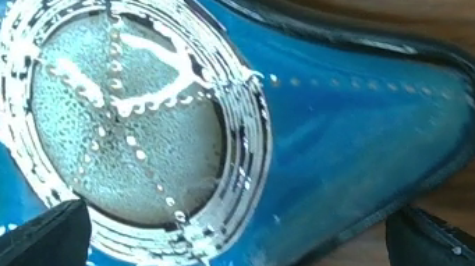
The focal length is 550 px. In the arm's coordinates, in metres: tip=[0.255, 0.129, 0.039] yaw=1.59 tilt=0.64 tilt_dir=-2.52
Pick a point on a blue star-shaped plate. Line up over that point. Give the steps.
Blue star-shaped plate: pixel (48, 46)
Spot straight below the gripper: (257, 185)
Error right in the image: about -0.073 m
Error up in the image: about 0.035 m
Image right, in the arm's axes = (cos(yaw), sin(yaw)) = (cos(1.59), sin(1.59)) = (-0.019, 1.000)
Image up, in the arm's axes = (-sin(yaw), cos(yaw)) = (-1.000, -0.019)
Move = error right * image right + error up * image up = -0.073 * (-0.019, 1.000) + 0.035 * (-1.000, -0.019) = (-0.034, -0.074) m
Goal = tip + move = (0.255, 0.129) + (-0.034, -0.074) = (0.221, 0.055) m
Length of the move = sqrt((-0.034)^2 + (-0.074)^2) = 0.081 m
Already lined up (within 0.02 m)? 0.081 >= 0.02, so no
